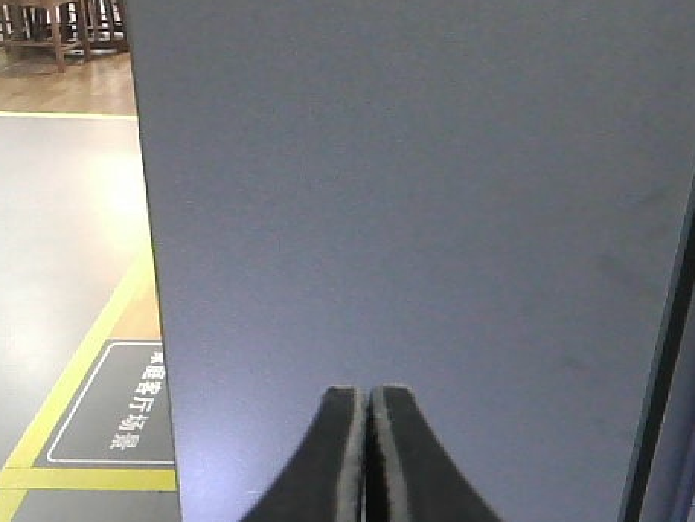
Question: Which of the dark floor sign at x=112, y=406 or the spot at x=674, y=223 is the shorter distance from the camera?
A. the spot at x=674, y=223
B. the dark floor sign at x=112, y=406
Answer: A.

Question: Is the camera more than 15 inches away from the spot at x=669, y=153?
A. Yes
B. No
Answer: A.

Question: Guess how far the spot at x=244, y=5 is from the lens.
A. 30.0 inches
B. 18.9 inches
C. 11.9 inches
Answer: B.

